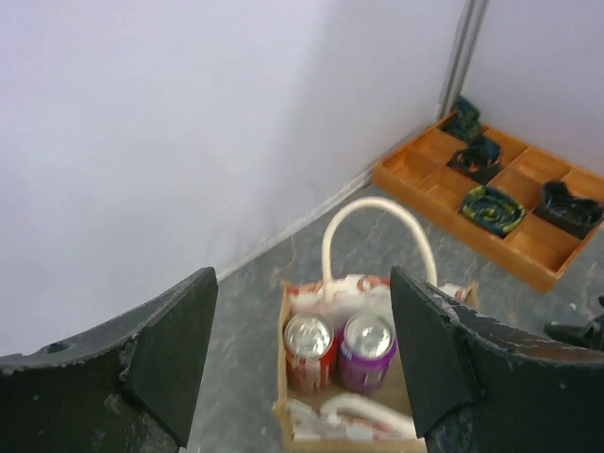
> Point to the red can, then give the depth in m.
<310, 346>, 0.394 metres
